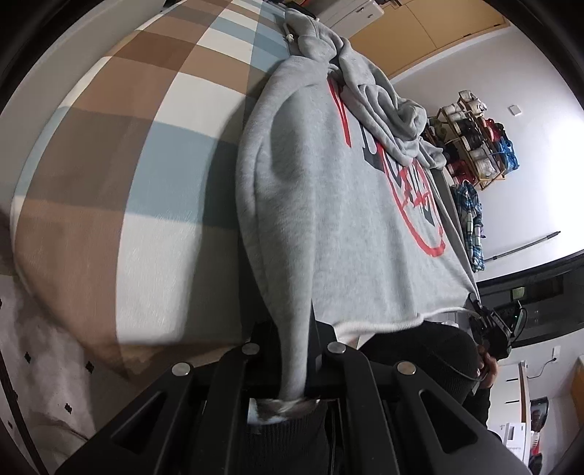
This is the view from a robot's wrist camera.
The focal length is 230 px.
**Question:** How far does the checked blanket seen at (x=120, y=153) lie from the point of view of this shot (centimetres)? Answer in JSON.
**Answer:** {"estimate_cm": 8.9}

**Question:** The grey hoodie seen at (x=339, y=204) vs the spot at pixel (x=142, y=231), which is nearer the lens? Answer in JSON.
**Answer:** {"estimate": "spot at pixel (x=142, y=231)"}

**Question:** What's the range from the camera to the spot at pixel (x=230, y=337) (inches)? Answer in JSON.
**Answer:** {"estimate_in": 4.3}

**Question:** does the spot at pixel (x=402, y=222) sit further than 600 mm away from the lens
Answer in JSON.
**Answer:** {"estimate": false}

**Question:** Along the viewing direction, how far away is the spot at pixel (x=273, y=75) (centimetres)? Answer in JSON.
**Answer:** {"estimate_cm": 17.3}

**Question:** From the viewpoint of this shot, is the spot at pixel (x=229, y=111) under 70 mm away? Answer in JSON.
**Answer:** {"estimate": false}

